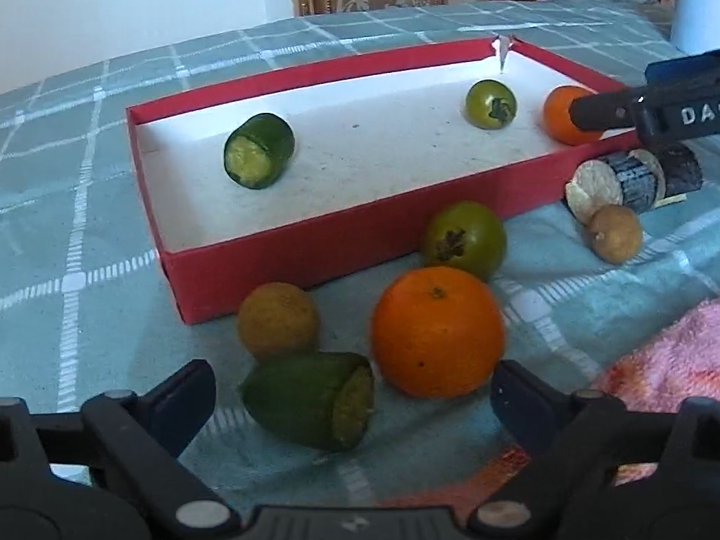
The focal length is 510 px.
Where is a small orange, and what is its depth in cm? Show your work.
Pixel: (438, 330)
Edges: (370, 333), (504, 330)
Size in the image = sqrt((504 - 370)**2 + (333 - 330)**2) = 134 px
Actual size ~ 4.1 cm
Distance from the camera = focal length * actual size / size in the image = 510 * 4.1 / 134 = 15.6 cm
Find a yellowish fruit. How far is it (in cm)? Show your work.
Pixel: (278, 315)
Edges: (237, 328), (316, 311)
Size in the image = sqrt((316 - 237)**2 + (328 - 311)**2) = 81 px
Actual size ~ 2.7 cm
Distance from the camera = focal length * actual size / size in the image = 510 * 2.7 / 81 = 17.0 cm
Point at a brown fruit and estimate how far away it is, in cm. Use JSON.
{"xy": [614, 231], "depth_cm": 20.0}
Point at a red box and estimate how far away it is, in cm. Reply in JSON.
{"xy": [381, 122], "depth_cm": 33.2}
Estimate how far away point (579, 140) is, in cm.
29.3
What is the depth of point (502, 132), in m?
0.321
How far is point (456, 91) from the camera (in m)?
0.381
